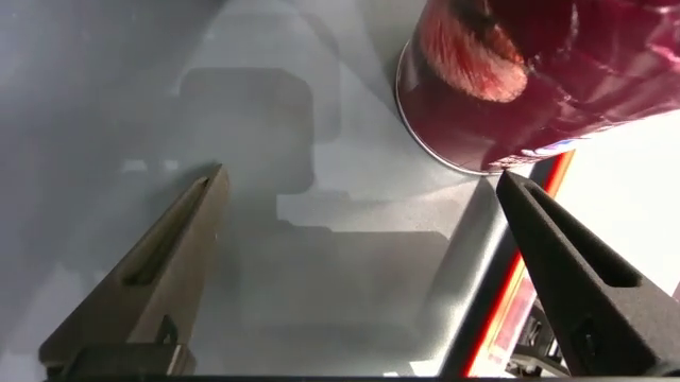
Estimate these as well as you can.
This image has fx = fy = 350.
| distance between the spot at pixel (663, 334) and the spot at pixel (485, 64) (millimeters) | 66 |
| distant one of the spot at pixel (225, 91), the spot at pixel (485, 64) | spot at pixel (225, 91) |
| the spot at pixel (366, 65) depth from viewpoint (millimeters) | 139 |
| depth at the spot at pixel (109, 254) (millimeters) | 129 |
| greater camera distance (the spot at pixel (337, 109), the spot at pixel (663, 334)) | spot at pixel (337, 109) |
| the spot at pixel (328, 179) depth estimate (millimeters) | 134 |
